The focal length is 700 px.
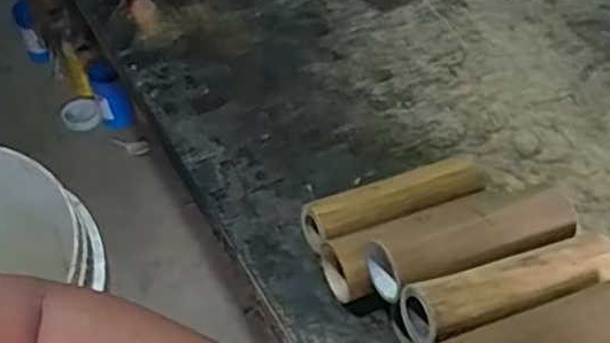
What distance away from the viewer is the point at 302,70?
898mm

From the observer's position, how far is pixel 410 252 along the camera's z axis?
1.898 ft

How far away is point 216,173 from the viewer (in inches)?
30.11

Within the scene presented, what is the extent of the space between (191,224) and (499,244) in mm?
841

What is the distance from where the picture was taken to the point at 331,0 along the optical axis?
39.75 inches

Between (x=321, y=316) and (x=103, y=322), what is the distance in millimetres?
346

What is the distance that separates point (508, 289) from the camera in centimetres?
55.8

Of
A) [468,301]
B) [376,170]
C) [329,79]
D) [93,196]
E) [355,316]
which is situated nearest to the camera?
[468,301]

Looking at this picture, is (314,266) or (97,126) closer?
(314,266)

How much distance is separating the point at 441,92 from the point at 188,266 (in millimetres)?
672

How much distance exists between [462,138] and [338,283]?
0.870 ft

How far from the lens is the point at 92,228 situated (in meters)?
0.804

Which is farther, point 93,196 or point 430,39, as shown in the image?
point 93,196

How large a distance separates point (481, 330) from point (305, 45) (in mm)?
511

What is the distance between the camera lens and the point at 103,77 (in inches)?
57.82

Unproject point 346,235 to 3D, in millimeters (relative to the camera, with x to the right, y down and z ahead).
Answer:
(38, 60, 655)

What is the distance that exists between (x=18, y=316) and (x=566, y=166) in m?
0.651

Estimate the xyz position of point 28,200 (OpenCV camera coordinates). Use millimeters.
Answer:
(-324, 33, 801)

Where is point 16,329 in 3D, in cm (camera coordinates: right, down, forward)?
(-13.4, 7.3, 31.4)

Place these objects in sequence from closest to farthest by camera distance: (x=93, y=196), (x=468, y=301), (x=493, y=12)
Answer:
(x=468, y=301) < (x=493, y=12) < (x=93, y=196)

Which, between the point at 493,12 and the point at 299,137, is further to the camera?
the point at 493,12

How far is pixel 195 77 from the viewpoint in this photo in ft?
2.913

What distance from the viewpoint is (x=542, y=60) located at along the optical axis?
0.949 metres
